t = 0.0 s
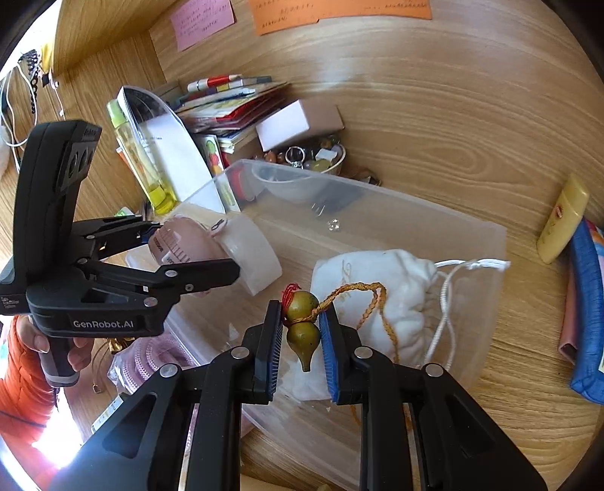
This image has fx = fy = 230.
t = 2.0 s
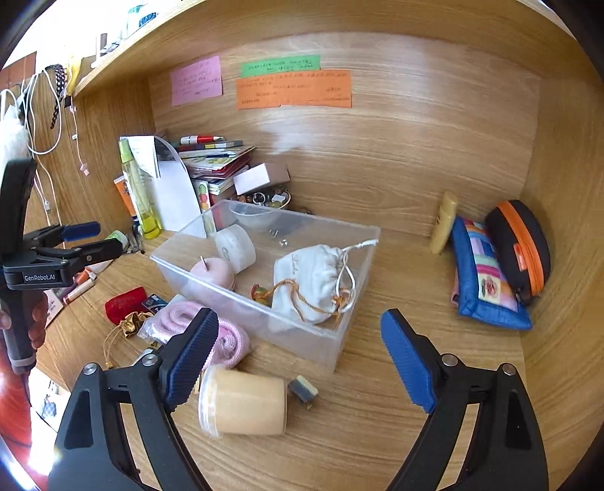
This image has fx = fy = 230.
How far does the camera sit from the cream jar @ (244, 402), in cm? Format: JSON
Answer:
{"value_cm": 14.5}
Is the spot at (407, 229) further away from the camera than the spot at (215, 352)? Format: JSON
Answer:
{"value": true}
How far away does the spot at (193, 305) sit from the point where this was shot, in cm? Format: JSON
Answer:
{"value_cm": 26.3}
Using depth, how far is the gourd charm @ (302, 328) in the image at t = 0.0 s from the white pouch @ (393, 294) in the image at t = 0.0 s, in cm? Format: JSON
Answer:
{"value_cm": 4.8}
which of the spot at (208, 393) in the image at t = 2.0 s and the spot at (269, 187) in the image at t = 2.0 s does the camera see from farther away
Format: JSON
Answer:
{"value": "spot at (269, 187) in the image at t = 2.0 s"}
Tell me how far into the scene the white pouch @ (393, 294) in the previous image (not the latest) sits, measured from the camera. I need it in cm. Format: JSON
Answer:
{"value_cm": 10.8}
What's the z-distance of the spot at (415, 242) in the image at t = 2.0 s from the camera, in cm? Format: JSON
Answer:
{"value_cm": 37.9}
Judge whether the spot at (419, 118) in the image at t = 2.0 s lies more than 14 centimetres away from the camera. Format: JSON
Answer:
{"value": true}
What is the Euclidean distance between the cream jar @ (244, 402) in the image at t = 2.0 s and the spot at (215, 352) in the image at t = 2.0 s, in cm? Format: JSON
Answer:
{"value_cm": 7.1}
